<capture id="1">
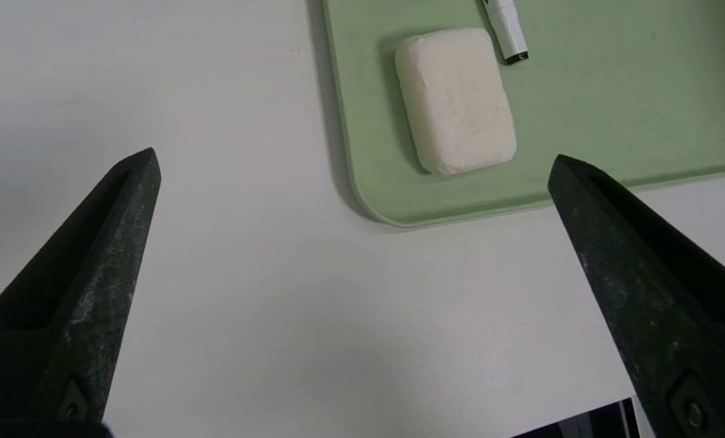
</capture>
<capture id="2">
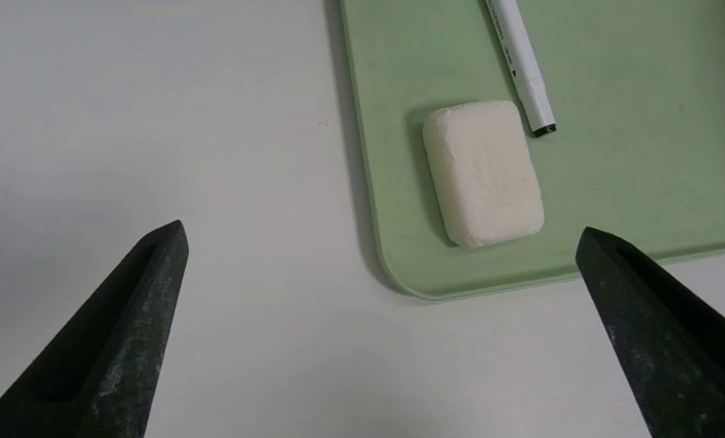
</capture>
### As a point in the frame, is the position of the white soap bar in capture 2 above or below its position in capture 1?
below

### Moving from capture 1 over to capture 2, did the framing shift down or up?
up

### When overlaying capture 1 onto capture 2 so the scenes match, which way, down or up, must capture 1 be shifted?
down

